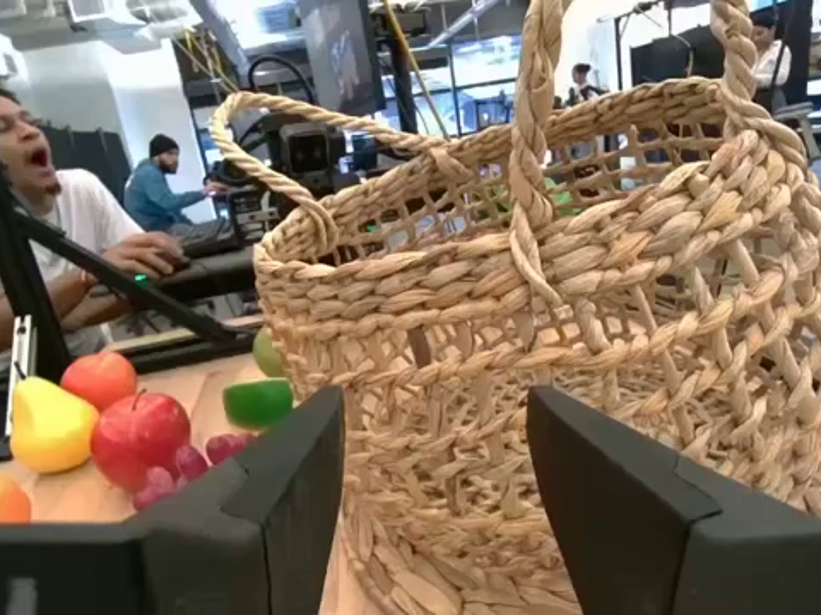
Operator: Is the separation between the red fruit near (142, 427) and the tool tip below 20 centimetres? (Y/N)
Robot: N.
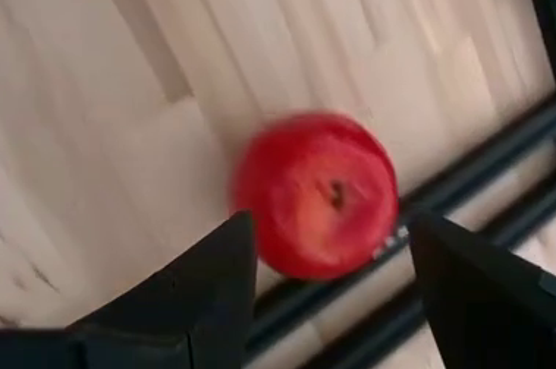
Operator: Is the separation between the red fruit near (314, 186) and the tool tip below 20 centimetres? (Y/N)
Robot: Y.
